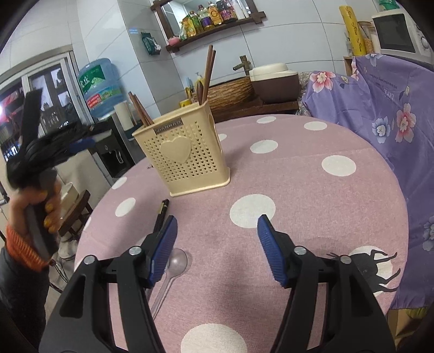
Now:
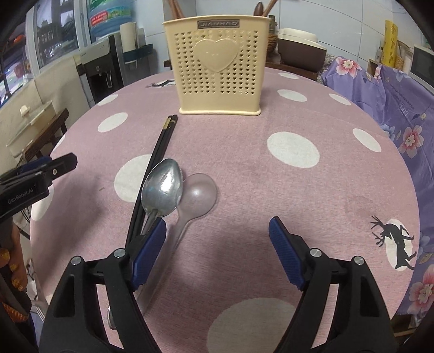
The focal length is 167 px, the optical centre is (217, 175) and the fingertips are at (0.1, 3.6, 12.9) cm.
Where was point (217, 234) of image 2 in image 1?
[189, 285]
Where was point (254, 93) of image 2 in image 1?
[217, 169]
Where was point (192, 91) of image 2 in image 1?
[173, 179]
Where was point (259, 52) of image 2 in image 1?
[205, 138]
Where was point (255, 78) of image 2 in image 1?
[212, 158]
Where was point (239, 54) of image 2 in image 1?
[192, 144]
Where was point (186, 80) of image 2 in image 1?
[165, 173]
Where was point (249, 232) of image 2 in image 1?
[208, 282]
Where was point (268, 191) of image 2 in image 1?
[224, 253]
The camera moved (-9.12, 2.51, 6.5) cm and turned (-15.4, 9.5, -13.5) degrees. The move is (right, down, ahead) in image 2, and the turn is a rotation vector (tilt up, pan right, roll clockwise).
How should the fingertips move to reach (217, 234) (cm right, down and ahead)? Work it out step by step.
Same point in image 1: (189, 285)
Lens distortion: too large to triangulate
Depth: about 12.6 cm
Right of the camera: about 0.0 cm
Down from the camera: about 4.7 cm
Offset = (right, down, depth) - fingertips = (0.0, 4.7, 12.6) - (0.1, 3.6, 12.9) = (-0.1, 1.1, -0.3) cm
Between the fingers? yes
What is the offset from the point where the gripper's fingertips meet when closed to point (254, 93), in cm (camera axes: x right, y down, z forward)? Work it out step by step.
Same point in image 1: (217, 169)
Lens distortion: too large to triangulate
Depth: about 22.0 cm
Right of the camera: about 5.5 cm
Down from the camera: about -12.0 cm
Offset = (right, down, depth) - fingertips = (5.5, -12.0, 22.0) - (0.1, 3.6, 12.9) = (5.4, -15.6, 9.1) cm
Between the fingers? no
